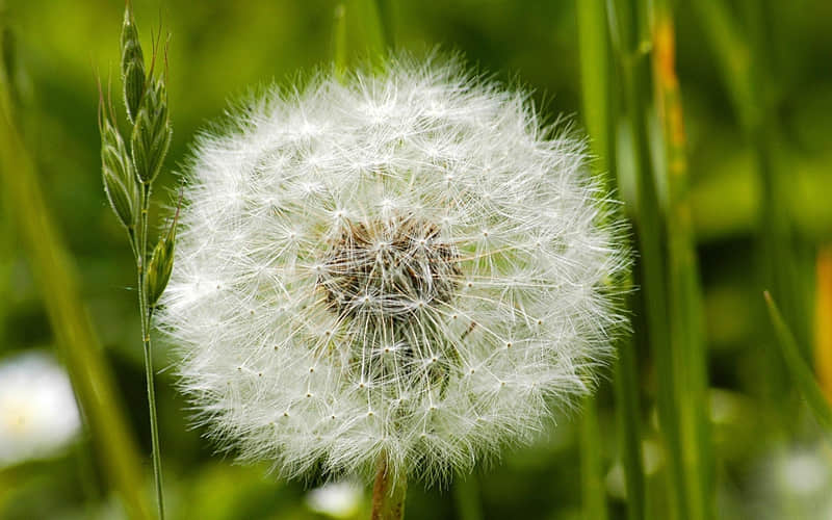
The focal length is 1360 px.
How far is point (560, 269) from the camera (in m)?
0.13
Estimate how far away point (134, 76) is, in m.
0.10
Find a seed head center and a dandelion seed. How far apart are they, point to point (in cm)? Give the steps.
Seed head center: at (388, 268), depth: about 12.9 cm
Dandelion seed: at (388, 276), depth: about 12.9 cm
Gap in the image plane: about 0.1 cm
Depth gap = 12.9 - 12.9 = 0.0 cm
Total distance = sqrt(gap in the image plane^2 + depth gap^2) = sqrt(0.1^2 + 0.0^2) = 0.1 cm
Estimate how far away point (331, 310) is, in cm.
13.1
